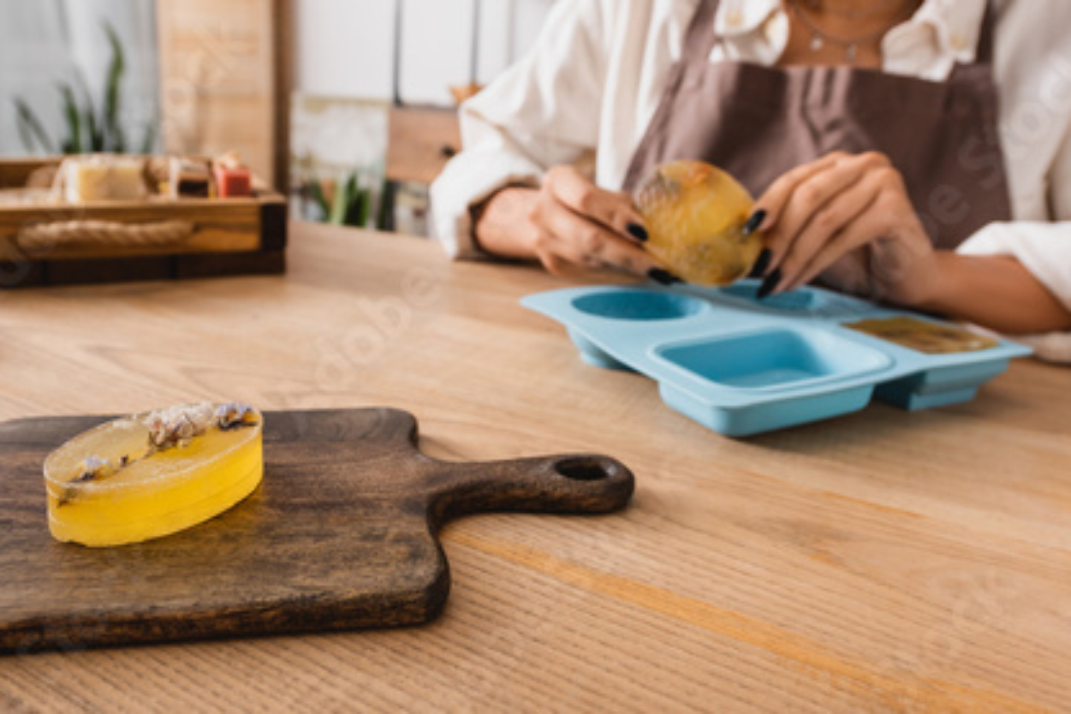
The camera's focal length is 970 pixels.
Given the wooden tray at pixel (11, 260) and the blue silicone mold at pixel (764, 353), the farther one from the lens is the wooden tray.
Given the brown apron at pixel (835, 119) and the spot at pixel (769, 574), the farther one from the lens is the brown apron at pixel (835, 119).
Relative to the camera, the spot at pixel (982, 186) sits at a depth of 719 mm.
The spot at pixel (684, 137) sits 767 mm from the camera.
